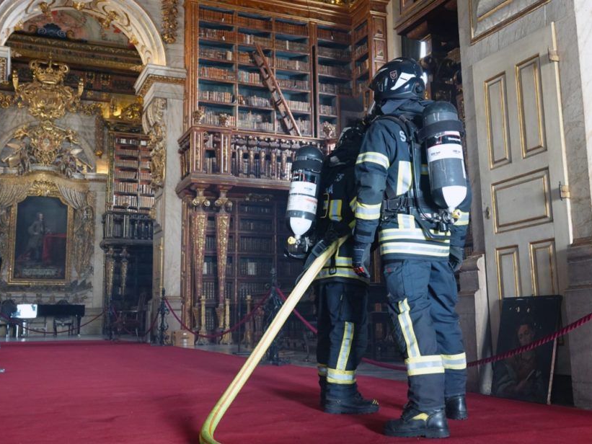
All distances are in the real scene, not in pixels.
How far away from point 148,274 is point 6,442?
47.5ft

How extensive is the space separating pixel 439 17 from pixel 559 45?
281 centimetres

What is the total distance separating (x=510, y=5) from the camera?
192 inches

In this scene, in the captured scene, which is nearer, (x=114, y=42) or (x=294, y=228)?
(x=294, y=228)

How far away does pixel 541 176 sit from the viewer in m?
4.44

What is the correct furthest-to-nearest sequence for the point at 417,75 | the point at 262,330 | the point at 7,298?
the point at 7,298, the point at 262,330, the point at 417,75

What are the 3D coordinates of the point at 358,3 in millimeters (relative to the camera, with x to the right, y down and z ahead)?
(1246, -4355, 12575)

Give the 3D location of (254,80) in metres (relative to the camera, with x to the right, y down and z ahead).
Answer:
(-0.81, -2.80, 12.44)

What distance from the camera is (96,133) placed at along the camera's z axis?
17350 mm

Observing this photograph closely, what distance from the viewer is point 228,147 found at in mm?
11161

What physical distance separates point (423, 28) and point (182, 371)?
4550 millimetres

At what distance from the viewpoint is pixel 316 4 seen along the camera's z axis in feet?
41.6

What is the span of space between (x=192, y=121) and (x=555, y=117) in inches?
331

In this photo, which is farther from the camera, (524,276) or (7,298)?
(7,298)

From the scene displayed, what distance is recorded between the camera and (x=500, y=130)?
4.86m

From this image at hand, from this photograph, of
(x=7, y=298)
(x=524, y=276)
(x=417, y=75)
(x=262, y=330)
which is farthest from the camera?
(x=7, y=298)

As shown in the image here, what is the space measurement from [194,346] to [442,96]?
237 inches

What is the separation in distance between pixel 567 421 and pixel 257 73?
1029cm

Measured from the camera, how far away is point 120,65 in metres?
17.1

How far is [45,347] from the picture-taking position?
10.5 m

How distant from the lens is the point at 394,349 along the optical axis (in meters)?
7.83

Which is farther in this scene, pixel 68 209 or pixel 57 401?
pixel 68 209

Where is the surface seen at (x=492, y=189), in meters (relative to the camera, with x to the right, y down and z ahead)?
(1.50, -0.25, 4.87)
